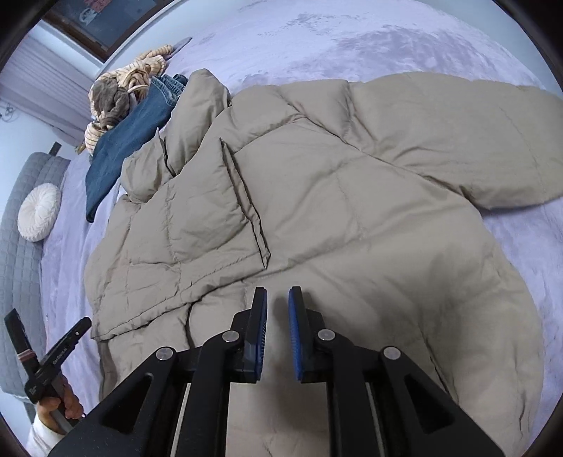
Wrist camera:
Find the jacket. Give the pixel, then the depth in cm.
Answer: x=316, y=197, 15.6 centimeters
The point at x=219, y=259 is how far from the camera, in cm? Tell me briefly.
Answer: About 18.9 centimeters.
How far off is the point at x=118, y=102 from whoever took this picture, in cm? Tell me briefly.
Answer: About 44.0 centimeters from the camera.
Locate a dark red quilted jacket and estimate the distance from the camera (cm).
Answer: I don't see any dark red quilted jacket in this image.
